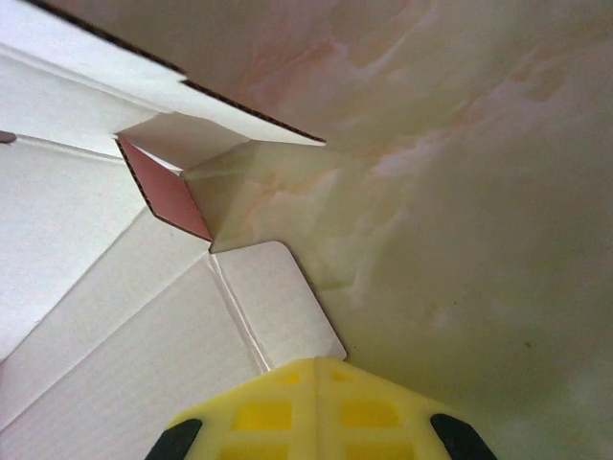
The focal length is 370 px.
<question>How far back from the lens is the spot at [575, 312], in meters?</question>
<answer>0.069 m</answer>
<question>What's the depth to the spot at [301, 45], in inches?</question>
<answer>3.9 in</answer>
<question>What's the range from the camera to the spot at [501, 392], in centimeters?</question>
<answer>7.6 cm</answer>
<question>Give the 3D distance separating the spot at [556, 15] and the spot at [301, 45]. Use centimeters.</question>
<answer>5.7 cm</answer>
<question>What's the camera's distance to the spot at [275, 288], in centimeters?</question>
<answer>10.3 cm</answer>
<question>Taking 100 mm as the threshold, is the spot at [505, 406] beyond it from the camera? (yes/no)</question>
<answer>No</answer>
